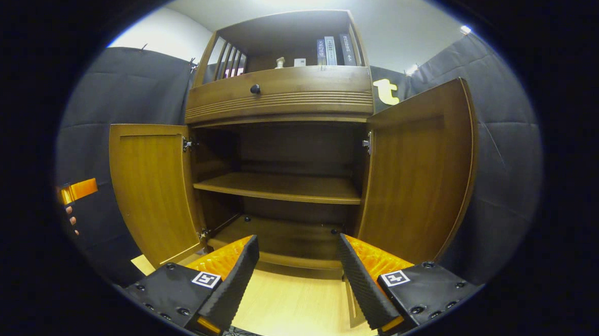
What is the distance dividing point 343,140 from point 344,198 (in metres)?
0.399

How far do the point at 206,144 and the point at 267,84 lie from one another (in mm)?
377

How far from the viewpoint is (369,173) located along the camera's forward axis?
13.21 inches

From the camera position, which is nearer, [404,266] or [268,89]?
[404,266]

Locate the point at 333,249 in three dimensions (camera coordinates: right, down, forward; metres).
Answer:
(0.141, 0.377, 0.578)

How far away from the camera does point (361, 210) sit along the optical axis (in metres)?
0.375

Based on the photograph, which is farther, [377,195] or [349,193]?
[349,193]

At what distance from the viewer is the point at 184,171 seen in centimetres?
46.0

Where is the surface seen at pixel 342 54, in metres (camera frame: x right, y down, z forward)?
(0.150, -0.454, 0.426)

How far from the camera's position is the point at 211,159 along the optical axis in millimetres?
605

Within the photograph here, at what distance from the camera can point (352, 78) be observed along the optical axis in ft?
1.061

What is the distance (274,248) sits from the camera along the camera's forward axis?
587 mm

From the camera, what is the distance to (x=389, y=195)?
0.237 metres

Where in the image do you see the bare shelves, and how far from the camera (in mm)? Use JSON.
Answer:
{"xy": [281, 186], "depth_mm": 534}

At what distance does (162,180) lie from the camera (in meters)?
0.369

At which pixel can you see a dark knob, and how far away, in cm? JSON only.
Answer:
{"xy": [255, 88], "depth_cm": 35.9}

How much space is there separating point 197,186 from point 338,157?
0.606 m

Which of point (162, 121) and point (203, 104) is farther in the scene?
point (162, 121)

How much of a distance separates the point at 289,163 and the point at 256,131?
249 millimetres

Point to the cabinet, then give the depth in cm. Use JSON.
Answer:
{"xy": [281, 96], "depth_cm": 36.4}
